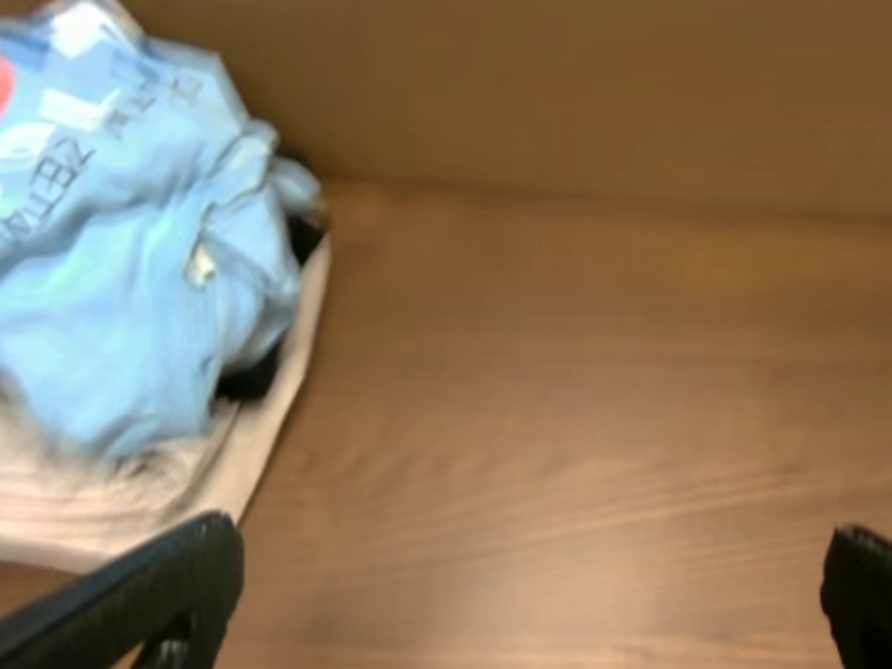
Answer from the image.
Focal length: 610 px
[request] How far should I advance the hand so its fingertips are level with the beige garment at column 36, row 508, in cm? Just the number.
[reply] 17.3
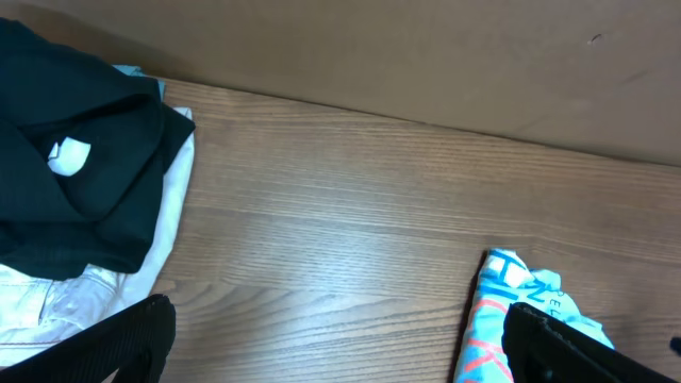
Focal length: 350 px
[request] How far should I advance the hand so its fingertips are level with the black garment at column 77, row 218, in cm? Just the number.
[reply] 16.1
